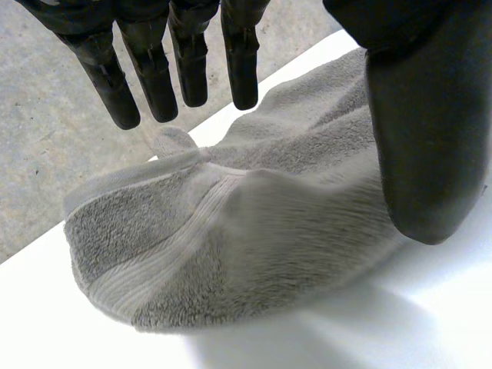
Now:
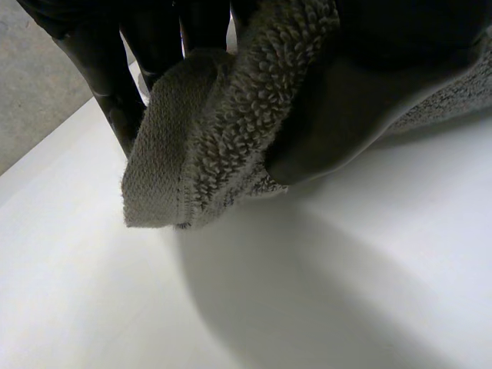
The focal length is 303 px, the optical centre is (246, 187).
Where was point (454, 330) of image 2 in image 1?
out of view
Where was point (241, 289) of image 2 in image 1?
out of view
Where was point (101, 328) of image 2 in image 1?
out of view
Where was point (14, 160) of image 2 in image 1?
out of view
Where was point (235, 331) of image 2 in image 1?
out of view
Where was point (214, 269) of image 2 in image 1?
out of view
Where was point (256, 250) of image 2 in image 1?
out of view
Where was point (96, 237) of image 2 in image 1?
out of view
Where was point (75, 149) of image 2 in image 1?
out of view
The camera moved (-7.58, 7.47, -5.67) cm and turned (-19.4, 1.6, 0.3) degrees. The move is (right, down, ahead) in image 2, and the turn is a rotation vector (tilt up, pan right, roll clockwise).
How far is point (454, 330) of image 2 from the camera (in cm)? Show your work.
Match in image 1: out of view, so can't triangulate
Estimated depth ≈ 13.9 cm
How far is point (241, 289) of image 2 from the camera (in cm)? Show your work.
Match in image 1: out of view, so can't triangulate
Estimated depth ≈ 18.8 cm
